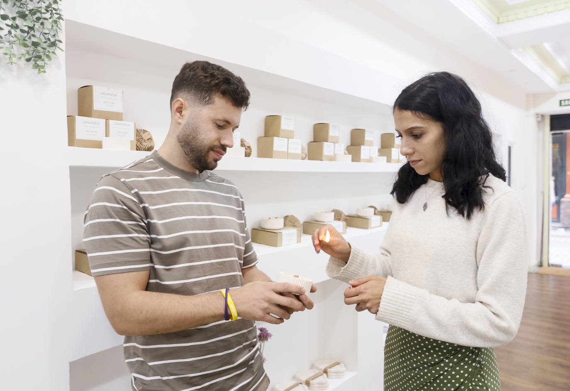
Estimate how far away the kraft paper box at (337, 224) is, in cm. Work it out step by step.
Endpoints: (302, 227), (346, 227)
Physical span ≈ 29.0 cm
Span in the image = 346 - 302 = 44 px
Focal length ≈ 400 px
Depth = focal length · physical span / span in the image = 400 · 29.0 / 44 = 263.6 cm
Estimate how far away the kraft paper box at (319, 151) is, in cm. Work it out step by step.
Endpoints: (307, 151), (334, 151)
Physical span ≈ 17.4 cm
Span in the image = 334 - 307 = 27 px
Depth = focal length · physical span / span in the image = 400 · 17.4 / 27 = 257.8 cm
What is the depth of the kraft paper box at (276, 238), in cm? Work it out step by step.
Endpoints: (251, 237), (301, 237)
Physical span ≈ 28.3 cm
Span in the image = 301 - 251 = 50 px
Depth = focal length · physical span / span in the image = 400 · 28.3 / 50 = 226.4 cm
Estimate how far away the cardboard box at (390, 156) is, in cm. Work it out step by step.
Endpoints: (378, 155), (400, 155)
Physical span ≈ 17.7 cm
Span in the image = 400 - 378 = 22 px
Depth = focal length · physical span / span in the image = 400 · 17.7 / 22 = 321.8 cm
